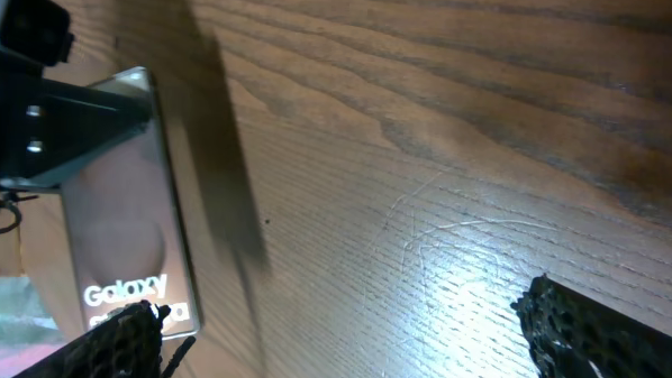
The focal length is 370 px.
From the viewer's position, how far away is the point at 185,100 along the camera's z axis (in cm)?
27.3

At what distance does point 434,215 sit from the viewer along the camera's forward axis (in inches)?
6.26

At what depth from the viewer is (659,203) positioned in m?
0.113

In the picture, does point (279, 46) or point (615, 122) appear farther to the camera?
point (279, 46)

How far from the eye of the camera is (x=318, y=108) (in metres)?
0.194

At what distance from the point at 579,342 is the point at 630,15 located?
0.338ft

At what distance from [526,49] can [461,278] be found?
92 millimetres

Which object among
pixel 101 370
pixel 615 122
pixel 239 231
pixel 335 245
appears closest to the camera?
pixel 101 370

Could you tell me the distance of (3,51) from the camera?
0.219 metres

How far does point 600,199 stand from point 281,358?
197 millimetres

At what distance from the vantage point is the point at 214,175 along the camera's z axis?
0.260 metres

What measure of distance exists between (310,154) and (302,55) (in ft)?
0.175

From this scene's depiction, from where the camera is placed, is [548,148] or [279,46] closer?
[548,148]

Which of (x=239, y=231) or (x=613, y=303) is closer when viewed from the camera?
(x=613, y=303)

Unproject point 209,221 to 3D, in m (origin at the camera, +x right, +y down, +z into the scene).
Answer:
(-0.094, 0.024, 0.269)

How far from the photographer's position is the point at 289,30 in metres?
0.201

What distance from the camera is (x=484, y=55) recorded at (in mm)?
140

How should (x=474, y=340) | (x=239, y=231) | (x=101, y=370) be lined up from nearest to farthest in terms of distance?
(x=101, y=370) → (x=474, y=340) → (x=239, y=231)

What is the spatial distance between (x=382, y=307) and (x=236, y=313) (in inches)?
5.01

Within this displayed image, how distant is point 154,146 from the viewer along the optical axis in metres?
0.213

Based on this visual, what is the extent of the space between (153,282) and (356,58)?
17.7 cm

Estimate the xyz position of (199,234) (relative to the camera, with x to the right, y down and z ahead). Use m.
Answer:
(-0.106, 0.036, 0.280)

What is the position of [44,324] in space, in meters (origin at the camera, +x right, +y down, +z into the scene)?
(-0.657, 0.307, 0.799)
